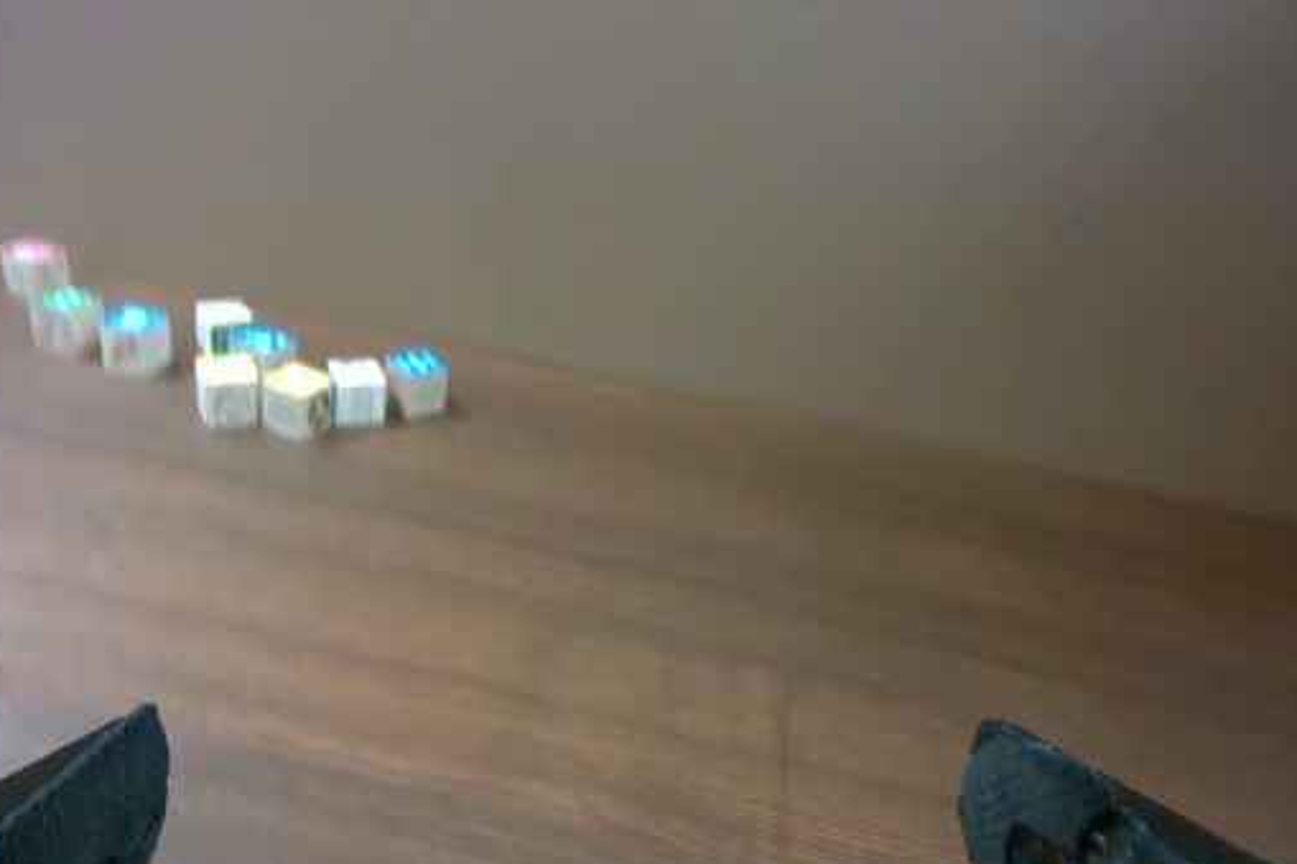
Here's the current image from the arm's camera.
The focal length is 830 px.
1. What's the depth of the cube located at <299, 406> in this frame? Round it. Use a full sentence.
The estimated depth of the cube located at <299, 406> from the camera is 0.47 meters.
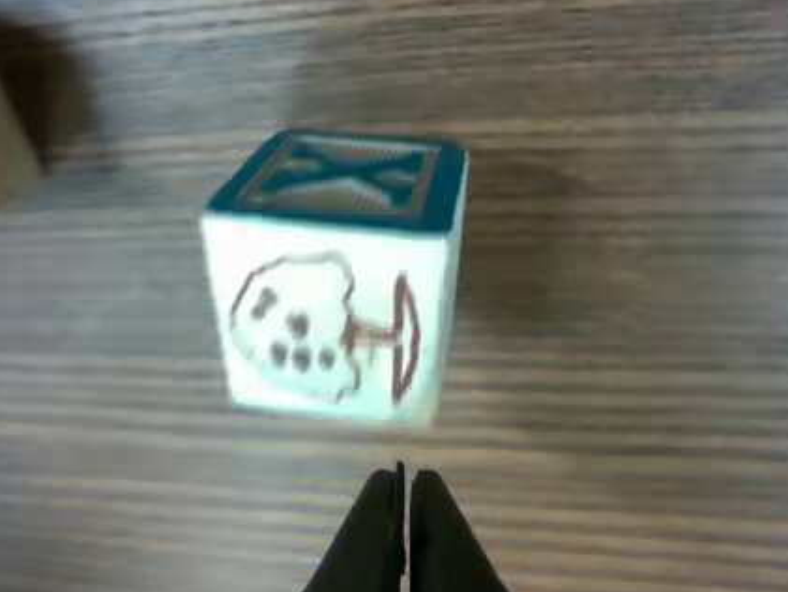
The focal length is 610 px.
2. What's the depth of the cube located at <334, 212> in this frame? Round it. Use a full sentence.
The estimated depth of the cube located at <334, 212> from the camera is 0.07 meters.
